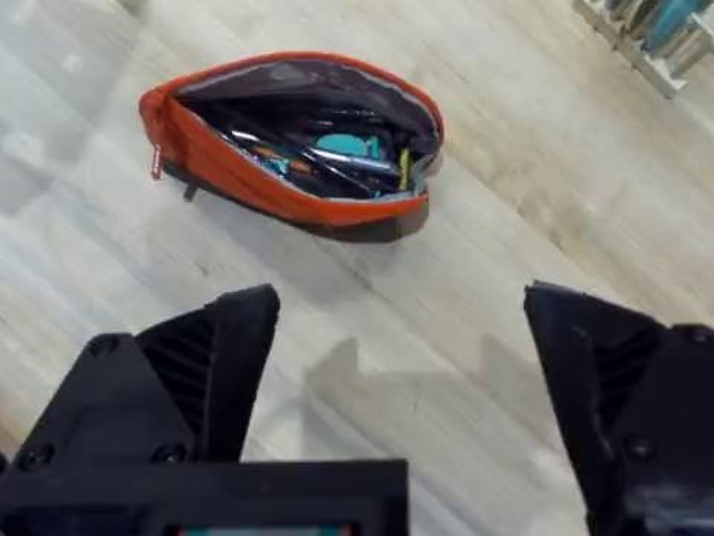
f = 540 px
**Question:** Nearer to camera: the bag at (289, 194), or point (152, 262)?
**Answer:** the bag at (289, 194)

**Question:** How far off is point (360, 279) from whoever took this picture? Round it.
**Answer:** 0.45 meters

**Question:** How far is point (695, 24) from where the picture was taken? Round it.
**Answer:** 0.42 meters

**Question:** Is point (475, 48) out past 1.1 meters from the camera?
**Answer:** no

